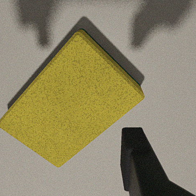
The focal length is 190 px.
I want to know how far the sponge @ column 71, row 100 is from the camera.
The depth is 15.7 cm.
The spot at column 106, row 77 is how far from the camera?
Looks like 14.7 cm.
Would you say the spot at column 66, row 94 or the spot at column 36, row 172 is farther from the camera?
The spot at column 36, row 172 is further away.
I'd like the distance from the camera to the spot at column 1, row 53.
Roughly 16.6 cm from the viewpoint.
